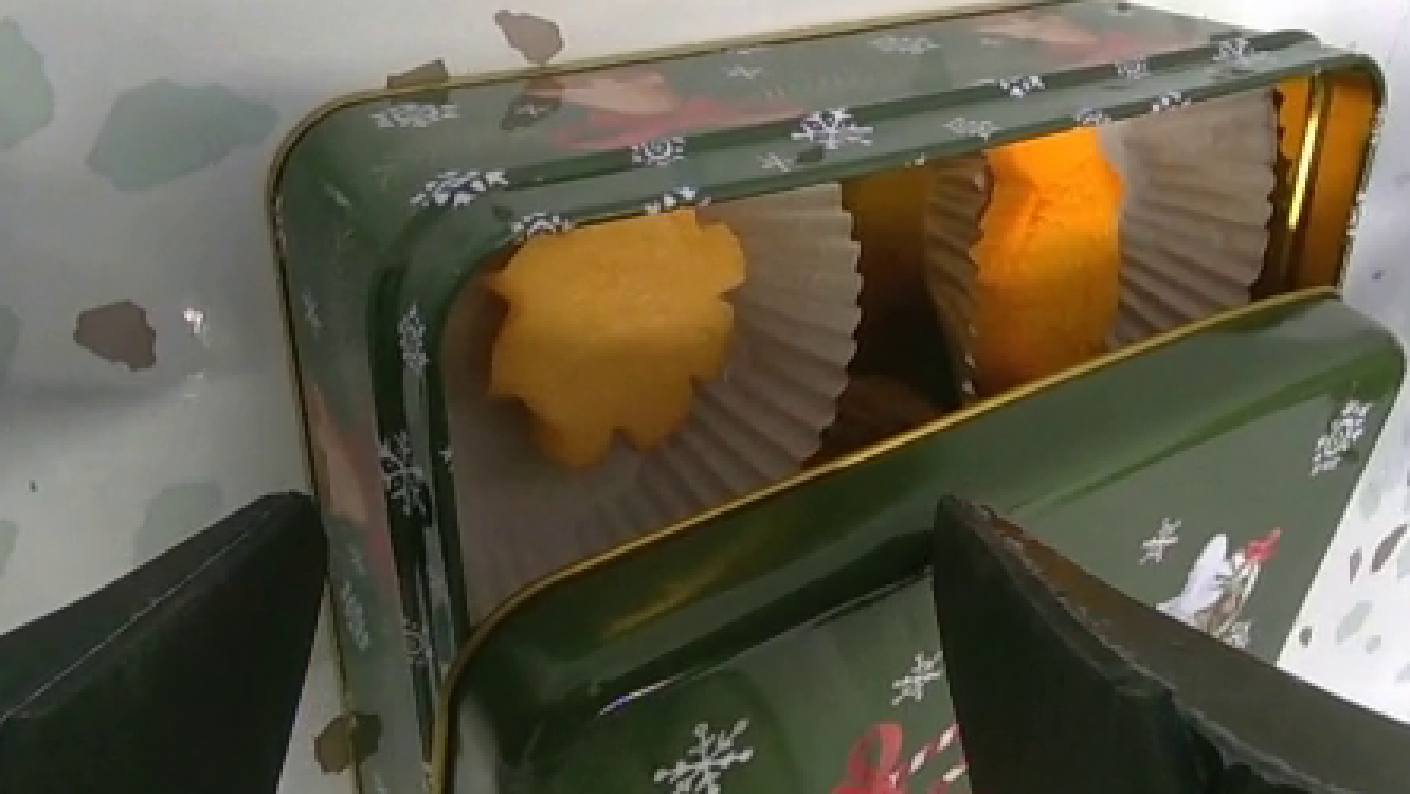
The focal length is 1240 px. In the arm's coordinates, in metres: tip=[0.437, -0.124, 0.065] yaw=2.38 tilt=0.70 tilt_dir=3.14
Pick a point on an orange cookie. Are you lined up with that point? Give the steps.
Orange cookie: at (617, 328)
Spot straight below the gripper: (622, 519)
Gap right in the picture ≈ 0.015 m
Gap up in the picture ≈ 0.012 m
Picture right, in the arm's axes = (cos(yaw), sin(yaw)) = (cos(2.38), sin(2.38)) = (-0.724, 0.690)
Picture up, in the arm's axes = (-sin(yaw), cos(yaw)) = (-0.690, -0.724)
Move = gap right · picture right + gap up · picture up = 0.015 · (-0.724, 0.690) + 0.012 · (-0.690, -0.724) = (-0.019, 0.002) m
Goal = tip + move = (0.437, -0.124) + (-0.019, 0.002) = (0.418, -0.122) m
Distance to move = √((-0.019)² + 0.002²) = 0.019 m
Lined up (within 0.02 m)? 0.019 < 0.02, so yes
